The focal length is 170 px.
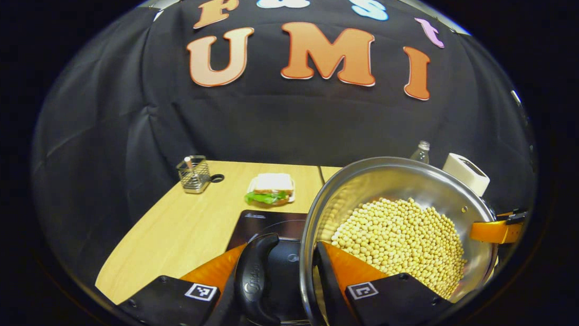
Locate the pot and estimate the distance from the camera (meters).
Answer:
(396, 188), 0.212 meters

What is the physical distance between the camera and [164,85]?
502mm

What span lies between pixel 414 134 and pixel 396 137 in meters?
0.099

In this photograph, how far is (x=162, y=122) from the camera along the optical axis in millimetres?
564

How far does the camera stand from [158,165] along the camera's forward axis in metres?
0.599

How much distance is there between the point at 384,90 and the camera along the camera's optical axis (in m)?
0.470

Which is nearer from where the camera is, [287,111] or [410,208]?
[410,208]

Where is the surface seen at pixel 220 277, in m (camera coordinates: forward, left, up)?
(0.073, 0.041, -0.081)

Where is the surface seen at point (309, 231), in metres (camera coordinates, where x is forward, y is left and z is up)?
(0.117, -0.016, -0.059)

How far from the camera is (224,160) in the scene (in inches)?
27.62

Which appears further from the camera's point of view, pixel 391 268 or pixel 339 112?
pixel 339 112

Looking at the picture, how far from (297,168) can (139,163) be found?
69.2 cm

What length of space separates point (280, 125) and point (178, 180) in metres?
0.598

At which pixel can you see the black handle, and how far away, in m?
[254,278], 0.076 m

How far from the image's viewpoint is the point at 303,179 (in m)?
0.556

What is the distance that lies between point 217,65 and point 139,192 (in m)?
0.694

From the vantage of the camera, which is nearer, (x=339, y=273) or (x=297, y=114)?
(x=339, y=273)

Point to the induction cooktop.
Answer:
(279, 231)

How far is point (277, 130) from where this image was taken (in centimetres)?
60.0

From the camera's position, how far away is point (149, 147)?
543 mm
